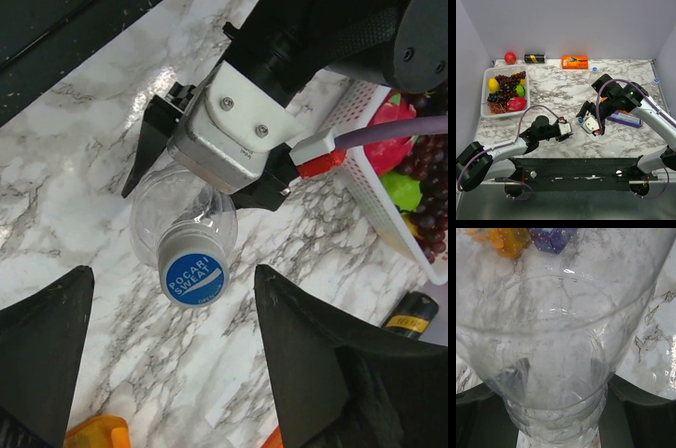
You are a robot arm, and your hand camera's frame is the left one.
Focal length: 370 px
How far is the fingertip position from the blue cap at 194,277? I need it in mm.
9 mm
